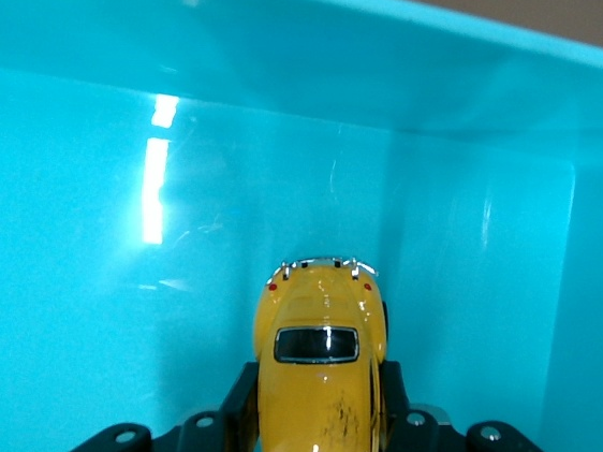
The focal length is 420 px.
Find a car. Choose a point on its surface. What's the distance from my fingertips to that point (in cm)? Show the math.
Where the fingertips would meet: at (320, 384), depth ~ 16.4 cm
Car: at (319, 340), depth ~ 12.6 cm
Ahead = object depth - fingertip depth = 12.6 - 16.4 = -3.8 cm
Right of the fingertips ~ 0.2 cm
Down from the fingertips ~ -2.8 cm
Straight-line distance = sqrt(ahead**2 + right**2 + down**2) = sqrt((-3.8)**2 + 0.2**2 + (-2.8)**2) = 4.7 cm
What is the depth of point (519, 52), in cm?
10.3
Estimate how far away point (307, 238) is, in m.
0.187
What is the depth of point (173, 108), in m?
0.169
